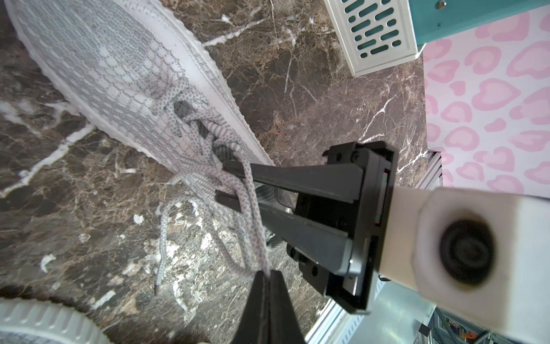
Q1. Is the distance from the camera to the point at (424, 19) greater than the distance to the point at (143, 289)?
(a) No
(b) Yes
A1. (b) Yes

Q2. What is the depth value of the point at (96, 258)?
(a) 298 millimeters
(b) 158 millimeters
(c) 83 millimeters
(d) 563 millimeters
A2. (b) 158 millimeters

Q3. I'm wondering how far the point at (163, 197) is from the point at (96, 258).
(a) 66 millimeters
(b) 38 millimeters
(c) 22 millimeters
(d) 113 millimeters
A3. (a) 66 millimeters

